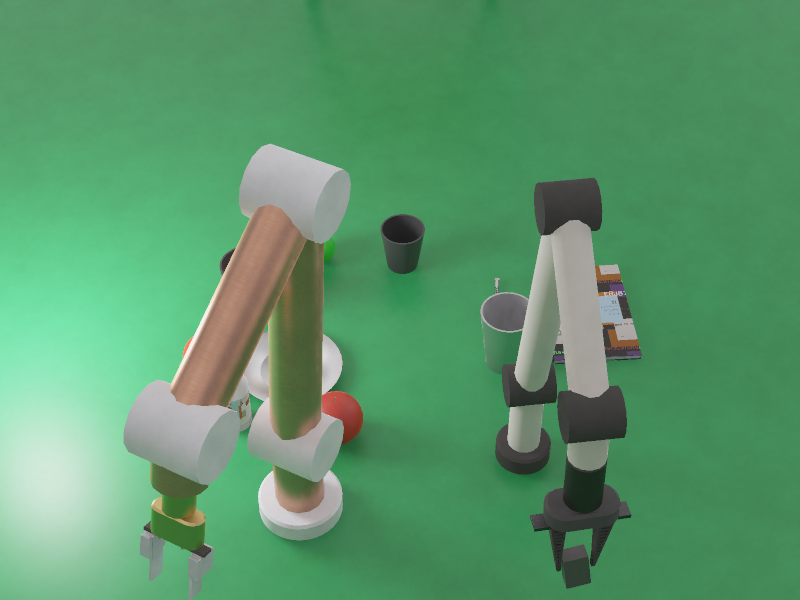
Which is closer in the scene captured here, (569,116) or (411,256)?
(411,256)

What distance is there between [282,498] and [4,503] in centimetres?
42.1

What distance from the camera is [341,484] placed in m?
2.18

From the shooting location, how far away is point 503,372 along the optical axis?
211.1cm

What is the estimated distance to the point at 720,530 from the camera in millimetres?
2125

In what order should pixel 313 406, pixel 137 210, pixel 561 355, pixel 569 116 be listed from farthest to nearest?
1. pixel 569 116
2. pixel 137 210
3. pixel 561 355
4. pixel 313 406

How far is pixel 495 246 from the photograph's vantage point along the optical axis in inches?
100.07

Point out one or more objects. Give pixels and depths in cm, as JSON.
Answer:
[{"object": "block", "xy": [575, 566], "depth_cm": 187.7}]

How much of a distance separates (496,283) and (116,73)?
93.5 centimetres

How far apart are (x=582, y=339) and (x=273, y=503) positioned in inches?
24.64

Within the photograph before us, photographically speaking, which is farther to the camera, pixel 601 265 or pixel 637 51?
pixel 637 51

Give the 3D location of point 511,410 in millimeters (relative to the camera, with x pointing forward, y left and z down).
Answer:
(2136, -163, 162)

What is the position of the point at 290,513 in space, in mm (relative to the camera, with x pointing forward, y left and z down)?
(2102, 158, 307)

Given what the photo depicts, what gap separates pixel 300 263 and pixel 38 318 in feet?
2.62

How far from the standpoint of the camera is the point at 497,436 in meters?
2.21

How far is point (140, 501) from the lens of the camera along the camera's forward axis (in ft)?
7.08

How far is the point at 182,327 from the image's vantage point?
240.5cm

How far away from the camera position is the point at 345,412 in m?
2.19
